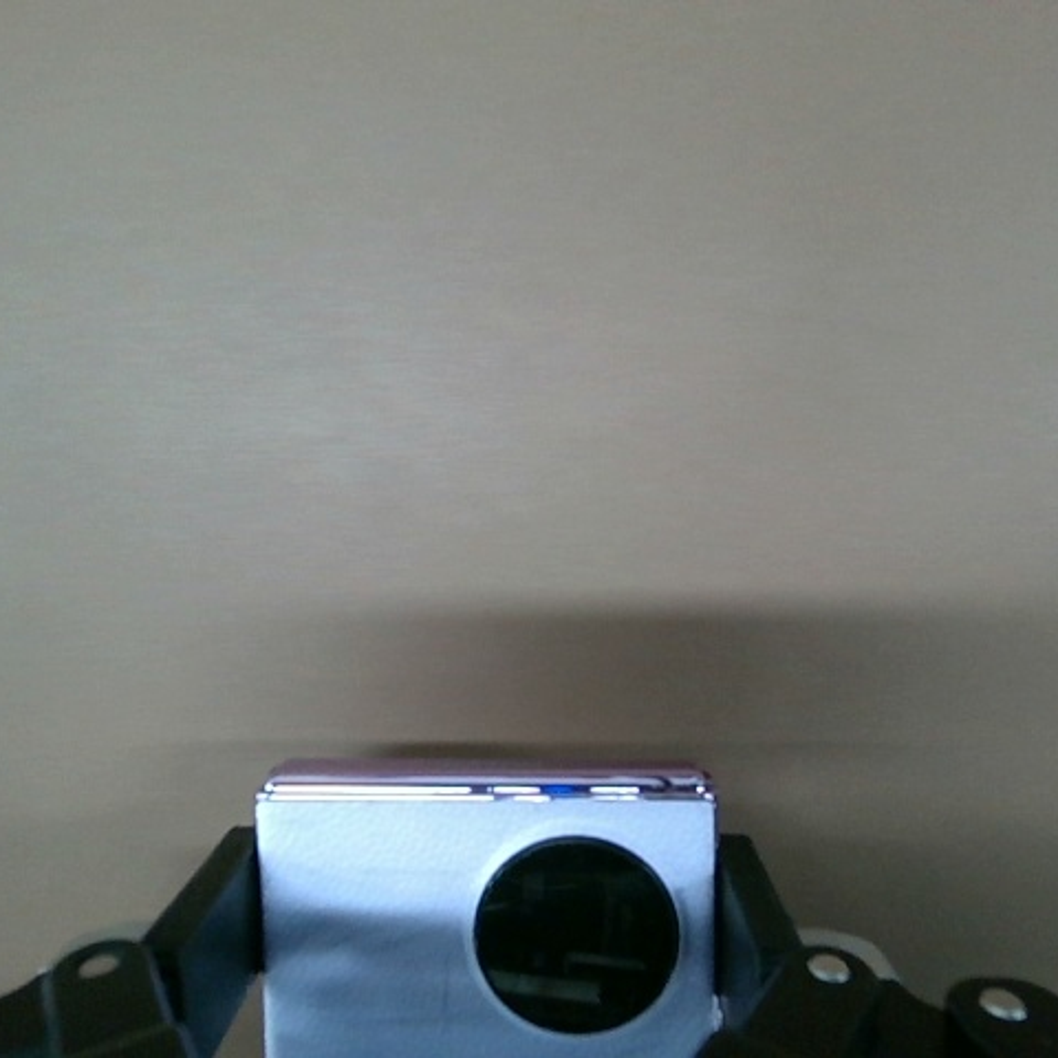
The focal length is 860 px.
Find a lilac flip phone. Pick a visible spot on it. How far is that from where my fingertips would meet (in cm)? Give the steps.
Where the fingertips would meet: pixel (491, 861), depth ≈ 16.4 cm
Lilac flip phone: pixel (488, 926), depth ≈ 13.5 cm
Ahead = object depth − fingertip depth = 13.5 − 16.4 = -2.9 cm
Right of the fingertips ≈ 0.1 cm
Down from the fingertips ≈ -0.1 cm
Straight-line distance = √(ahead² + right² + down²) = √((-2.9)² + 0.1² + (-0.1)²) = 2.9 cm
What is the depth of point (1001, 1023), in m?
0.095
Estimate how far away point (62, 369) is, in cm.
17.7
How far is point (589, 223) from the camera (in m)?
0.175
